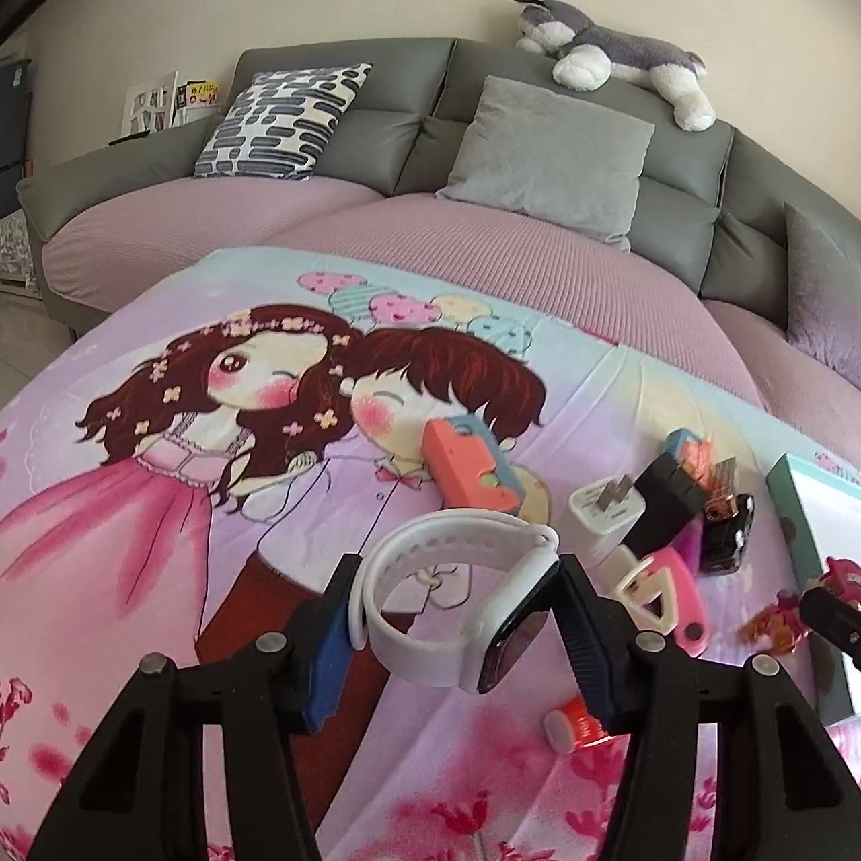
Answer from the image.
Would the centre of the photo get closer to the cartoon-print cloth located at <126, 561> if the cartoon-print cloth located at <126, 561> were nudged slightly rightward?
yes
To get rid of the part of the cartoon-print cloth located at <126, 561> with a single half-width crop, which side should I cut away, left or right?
left
